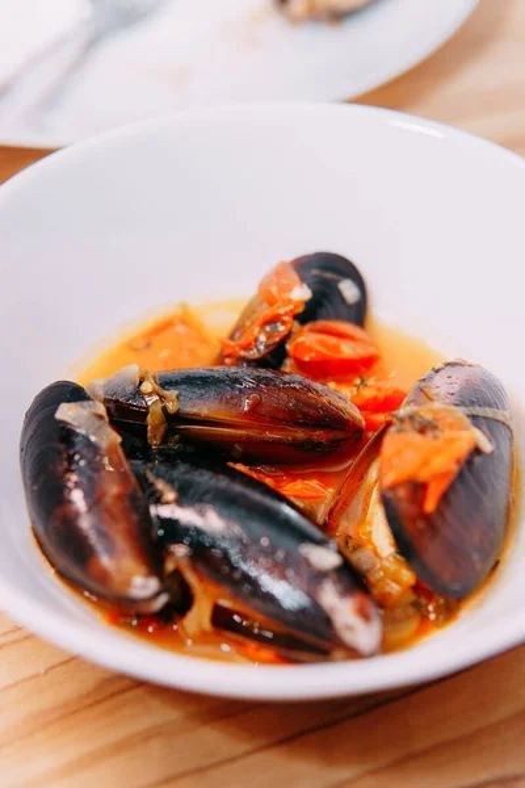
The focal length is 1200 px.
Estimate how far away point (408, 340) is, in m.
0.38
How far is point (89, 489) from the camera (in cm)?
26.6
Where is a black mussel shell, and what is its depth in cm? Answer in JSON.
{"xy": [261, 553], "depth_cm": 25.5}
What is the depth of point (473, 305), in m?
0.36
